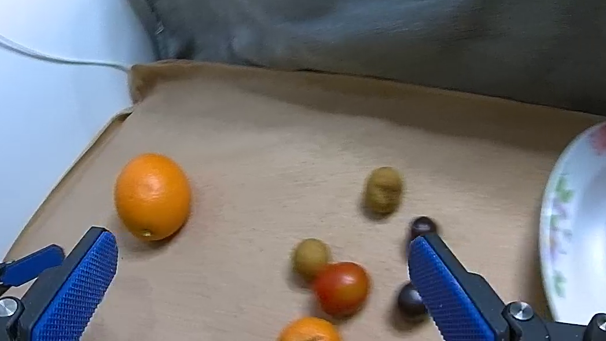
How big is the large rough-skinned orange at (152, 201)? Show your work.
True size ≈ 7.1 cm
Endpoints: (152, 153), (152, 240)
Size in the image = 240 − 153 = 87 px
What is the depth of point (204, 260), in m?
0.256
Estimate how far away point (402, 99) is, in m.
0.266
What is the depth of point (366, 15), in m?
0.228
